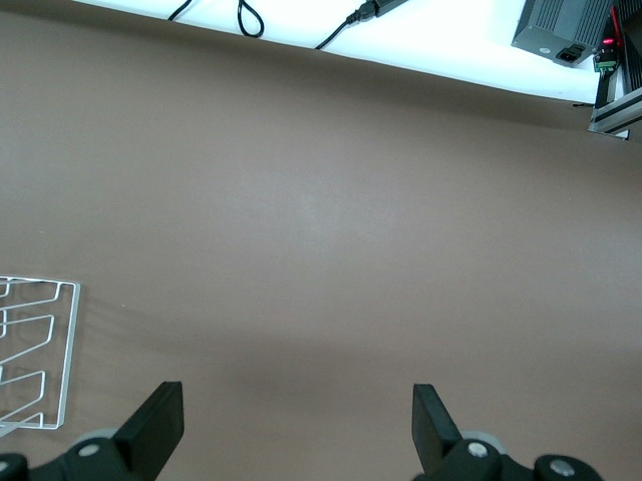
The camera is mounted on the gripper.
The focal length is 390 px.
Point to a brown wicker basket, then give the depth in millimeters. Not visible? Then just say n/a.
n/a

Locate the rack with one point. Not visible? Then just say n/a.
(39, 351)

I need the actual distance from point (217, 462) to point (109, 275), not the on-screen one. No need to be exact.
343 millimeters

